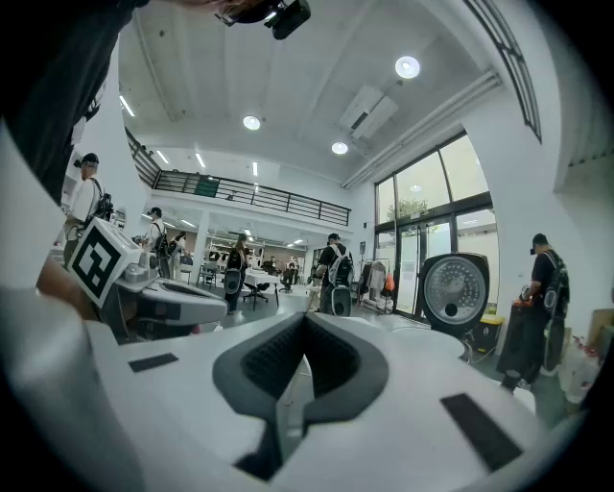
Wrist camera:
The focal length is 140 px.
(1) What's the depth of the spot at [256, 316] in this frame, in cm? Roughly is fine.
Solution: 262 centimeters
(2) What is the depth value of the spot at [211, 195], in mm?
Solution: 4155 millimeters
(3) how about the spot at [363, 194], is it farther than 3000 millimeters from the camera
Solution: yep
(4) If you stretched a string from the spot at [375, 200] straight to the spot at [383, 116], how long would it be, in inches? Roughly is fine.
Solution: 108 inches
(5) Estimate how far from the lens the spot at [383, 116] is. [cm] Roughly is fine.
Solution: 288 centimeters
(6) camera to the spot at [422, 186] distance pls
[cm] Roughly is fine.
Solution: 317 centimeters
